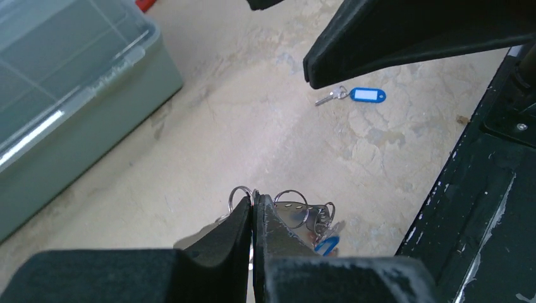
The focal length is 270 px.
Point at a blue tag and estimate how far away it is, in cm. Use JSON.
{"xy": [361, 94], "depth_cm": 38.6}
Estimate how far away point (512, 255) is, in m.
0.265
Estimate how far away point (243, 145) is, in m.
0.391
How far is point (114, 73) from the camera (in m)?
0.342
